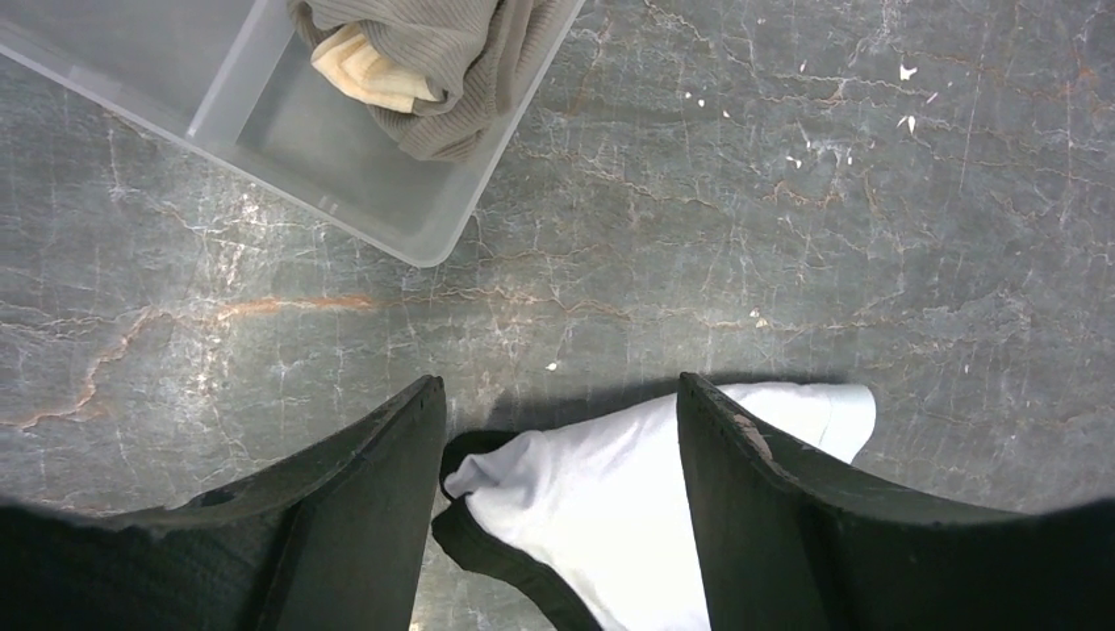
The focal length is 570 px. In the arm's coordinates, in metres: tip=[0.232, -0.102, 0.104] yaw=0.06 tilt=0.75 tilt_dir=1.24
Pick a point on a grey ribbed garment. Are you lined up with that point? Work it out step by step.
Grey ribbed garment: at (434, 59)
Going straight down, the gripper lands at: (484, 319)
Gap right in the image ~ -0.025 m
Gap up in the image ~ 0.085 m
Image right, in the arm's axes = (cos(yaw), sin(yaw)) = (cos(0.06), sin(0.06)) = (0.998, 0.060)
Image up, in the arm's axes = (-sin(yaw), cos(yaw)) = (-0.060, 0.998)
Move = gap right * image right + gap up * image up = -0.025 * (0.998, 0.060) + 0.085 * (-0.060, 0.998) = (-0.030, 0.083) m
Goal = tip + move = (0.232, -0.102) + (-0.030, 0.083) = (0.202, -0.019) m
Length of the move = sqrt((-0.030)**2 + 0.083**2) = 0.088 m
Lined up (within 0.02 m)? 0.088 >= 0.02, so no
